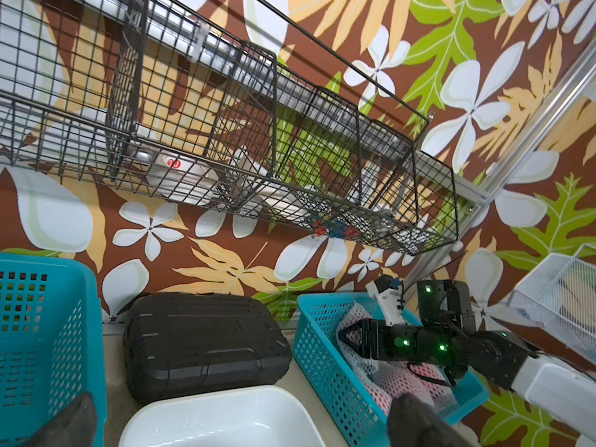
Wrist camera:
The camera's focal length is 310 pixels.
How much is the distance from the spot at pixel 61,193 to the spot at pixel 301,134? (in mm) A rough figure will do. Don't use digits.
three hundred seventeen millimetres
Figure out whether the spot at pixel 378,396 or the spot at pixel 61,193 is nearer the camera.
the spot at pixel 61,193
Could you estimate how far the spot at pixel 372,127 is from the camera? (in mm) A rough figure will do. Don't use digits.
four hundred seventy-one millimetres
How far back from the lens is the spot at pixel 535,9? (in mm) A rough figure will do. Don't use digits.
five hundred seventy-two millimetres
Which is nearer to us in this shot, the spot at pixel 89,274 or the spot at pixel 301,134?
the spot at pixel 89,274
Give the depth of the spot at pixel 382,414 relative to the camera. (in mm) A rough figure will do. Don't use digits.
four hundred forty millimetres
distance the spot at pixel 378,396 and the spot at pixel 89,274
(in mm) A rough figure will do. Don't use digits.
four hundred sixty-three millimetres
